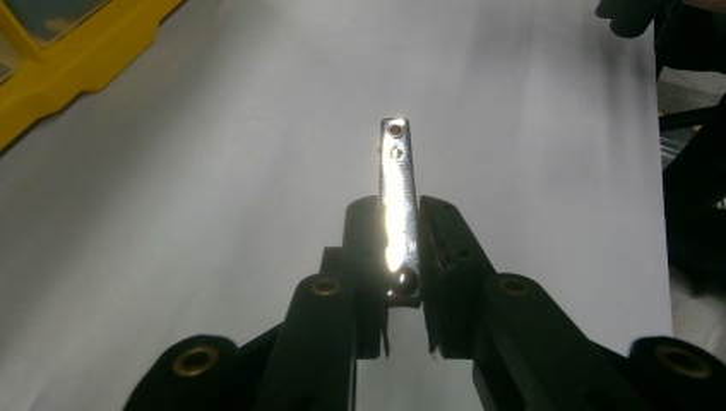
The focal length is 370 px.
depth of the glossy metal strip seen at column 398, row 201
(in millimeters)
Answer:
92 millimeters
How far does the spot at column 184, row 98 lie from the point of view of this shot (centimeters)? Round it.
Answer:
21 centimeters
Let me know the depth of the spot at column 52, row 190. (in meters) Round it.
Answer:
0.17 meters
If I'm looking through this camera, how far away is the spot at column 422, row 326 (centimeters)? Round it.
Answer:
17 centimeters
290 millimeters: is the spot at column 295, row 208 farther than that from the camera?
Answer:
no
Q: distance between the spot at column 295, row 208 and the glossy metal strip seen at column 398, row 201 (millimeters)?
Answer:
108 millimeters
